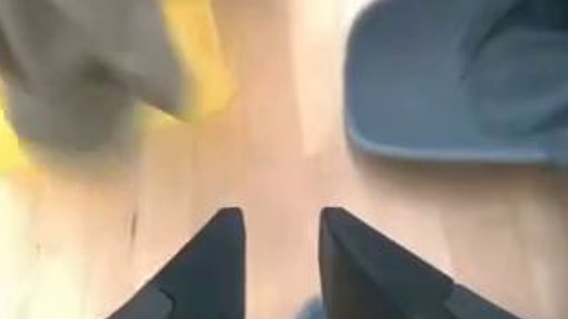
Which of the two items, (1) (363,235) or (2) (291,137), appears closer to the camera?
(1) (363,235)

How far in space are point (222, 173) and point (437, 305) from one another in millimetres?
428

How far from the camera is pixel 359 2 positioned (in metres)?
0.55

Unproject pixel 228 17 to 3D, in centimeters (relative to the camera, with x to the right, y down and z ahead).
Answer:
(-5.6, -14.1, 57.3)

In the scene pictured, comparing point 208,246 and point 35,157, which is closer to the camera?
point 208,246

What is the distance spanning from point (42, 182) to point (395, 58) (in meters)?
0.33

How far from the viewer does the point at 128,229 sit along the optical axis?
0.48 m

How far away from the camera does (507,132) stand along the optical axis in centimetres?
44.6

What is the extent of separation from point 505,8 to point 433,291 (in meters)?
0.43

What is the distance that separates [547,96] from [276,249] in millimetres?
227

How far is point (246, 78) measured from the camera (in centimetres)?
53.5

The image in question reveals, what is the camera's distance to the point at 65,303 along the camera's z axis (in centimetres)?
46.1

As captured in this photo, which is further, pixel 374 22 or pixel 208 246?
pixel 374 22

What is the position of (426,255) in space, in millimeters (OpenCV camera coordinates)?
(101, 69, 437)

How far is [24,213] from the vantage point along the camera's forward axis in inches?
19.97

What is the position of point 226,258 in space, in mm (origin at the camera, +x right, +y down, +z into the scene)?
(-8, 14, 83)

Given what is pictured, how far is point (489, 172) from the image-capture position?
18.00 inches

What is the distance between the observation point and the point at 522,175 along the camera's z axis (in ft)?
1.48

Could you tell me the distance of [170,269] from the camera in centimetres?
7.7

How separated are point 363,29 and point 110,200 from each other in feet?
0.86
